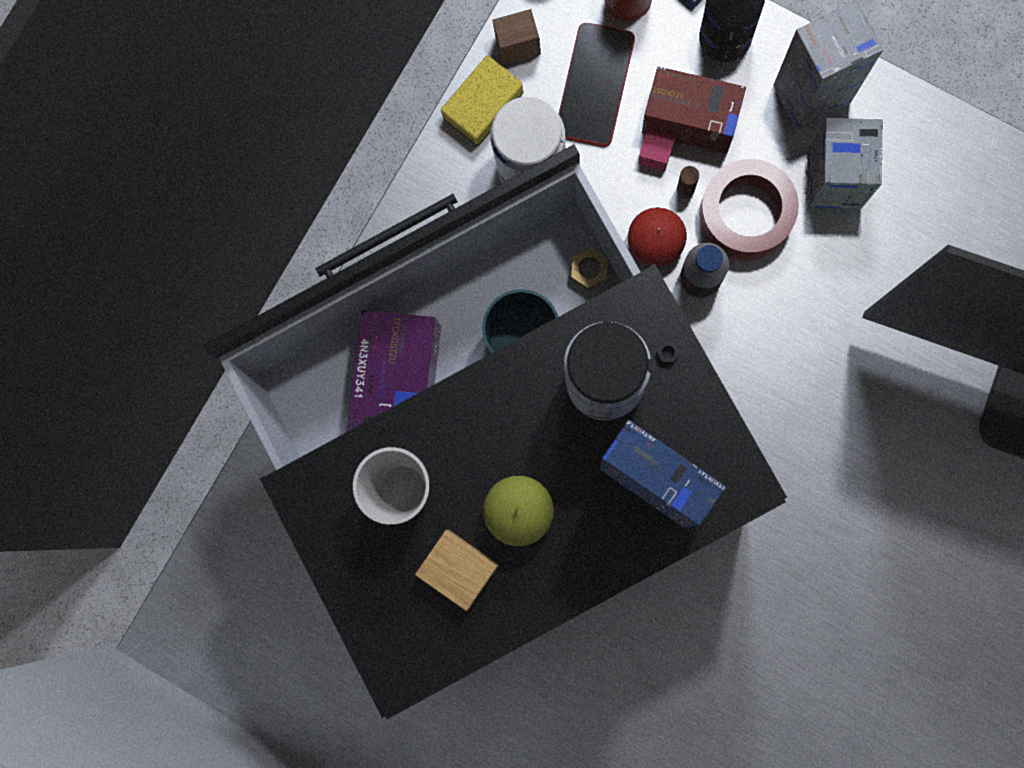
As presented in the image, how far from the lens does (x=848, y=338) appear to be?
5.256 feet

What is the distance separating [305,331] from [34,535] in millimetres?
761

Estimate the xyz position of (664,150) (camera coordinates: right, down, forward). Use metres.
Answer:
(0.186, -0.286, 1.605)

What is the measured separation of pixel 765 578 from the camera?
1.57 meters

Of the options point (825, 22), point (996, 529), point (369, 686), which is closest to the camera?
point (369, 686)

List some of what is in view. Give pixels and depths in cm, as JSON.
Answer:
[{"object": "jar", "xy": [525, 135], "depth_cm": 150.1}]

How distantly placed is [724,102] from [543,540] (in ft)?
2.01

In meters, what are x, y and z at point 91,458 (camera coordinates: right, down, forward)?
(-0.630, 0.112, 1.966)

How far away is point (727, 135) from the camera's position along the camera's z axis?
1565mm

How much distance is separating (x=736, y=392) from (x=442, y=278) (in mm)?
398

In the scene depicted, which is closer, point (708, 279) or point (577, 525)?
point (577, 525)

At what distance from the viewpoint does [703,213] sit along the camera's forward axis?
5.187 ft

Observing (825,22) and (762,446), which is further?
(762,446)

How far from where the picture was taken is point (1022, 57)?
231.2 centimetres

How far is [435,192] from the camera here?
5.421 feet

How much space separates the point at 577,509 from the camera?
4.179ft

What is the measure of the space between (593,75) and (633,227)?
0.22 metres

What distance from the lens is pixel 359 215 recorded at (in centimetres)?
234.8
